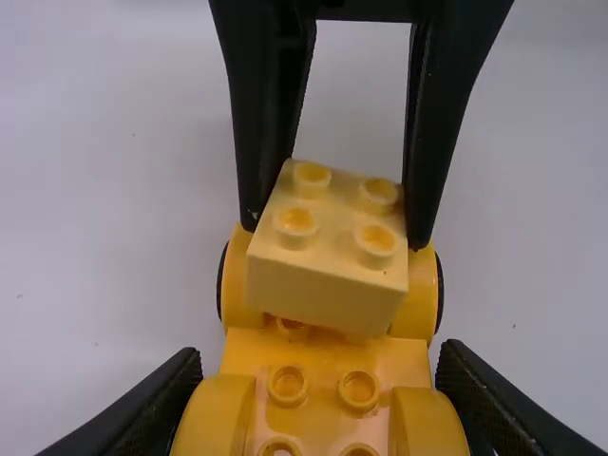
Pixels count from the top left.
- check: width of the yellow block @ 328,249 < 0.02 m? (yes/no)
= No.
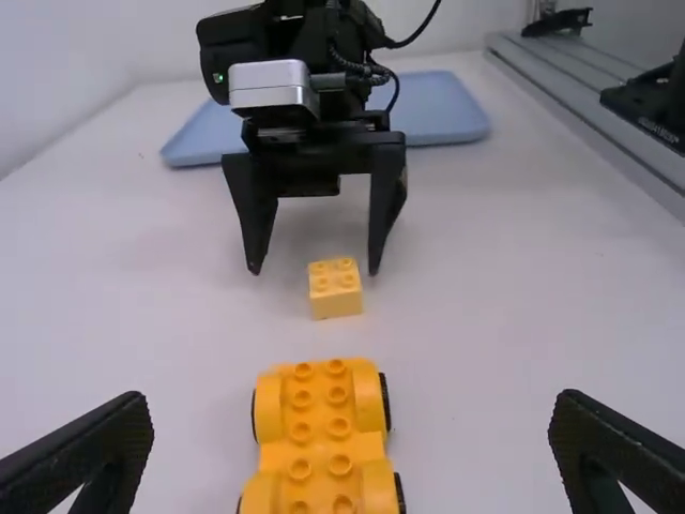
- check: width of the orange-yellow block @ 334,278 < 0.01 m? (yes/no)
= No.
